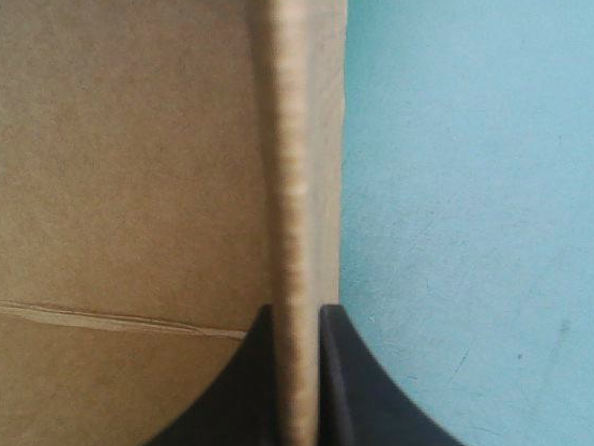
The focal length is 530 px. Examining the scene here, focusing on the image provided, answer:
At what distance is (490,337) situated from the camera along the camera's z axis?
383mm

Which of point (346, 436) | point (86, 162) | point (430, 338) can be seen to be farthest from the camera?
point (430, 338)

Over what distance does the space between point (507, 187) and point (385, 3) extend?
7.63 inches

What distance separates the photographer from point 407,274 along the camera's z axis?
0.40m

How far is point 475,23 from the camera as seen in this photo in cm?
45.2

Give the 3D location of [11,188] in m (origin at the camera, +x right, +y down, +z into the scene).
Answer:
(-0.096, -0.012, 0.179)

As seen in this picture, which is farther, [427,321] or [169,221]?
[427,321]

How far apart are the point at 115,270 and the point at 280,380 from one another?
0.379ft

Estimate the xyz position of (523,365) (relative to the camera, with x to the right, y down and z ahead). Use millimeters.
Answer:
(158, 99, 376)

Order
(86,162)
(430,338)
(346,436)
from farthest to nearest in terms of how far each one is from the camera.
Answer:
(430,338)
(86,162)
(346,436)

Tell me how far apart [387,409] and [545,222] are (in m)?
0.37

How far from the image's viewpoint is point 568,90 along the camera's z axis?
0.43 metres

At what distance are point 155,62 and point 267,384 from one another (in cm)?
11.2

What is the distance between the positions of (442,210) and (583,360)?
140 mm

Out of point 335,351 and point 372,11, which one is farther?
point 372,11

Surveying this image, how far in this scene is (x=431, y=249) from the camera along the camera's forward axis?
403 millimetres

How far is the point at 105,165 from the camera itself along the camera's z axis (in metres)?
0.17

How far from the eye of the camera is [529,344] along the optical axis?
379 mm

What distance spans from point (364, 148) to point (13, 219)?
0.969ft

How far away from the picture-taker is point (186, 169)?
17.1 cm

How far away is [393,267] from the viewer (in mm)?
402

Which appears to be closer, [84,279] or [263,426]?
[263,426]

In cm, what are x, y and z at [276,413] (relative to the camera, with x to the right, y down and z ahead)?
(-0.3, 2.9, 8.1)
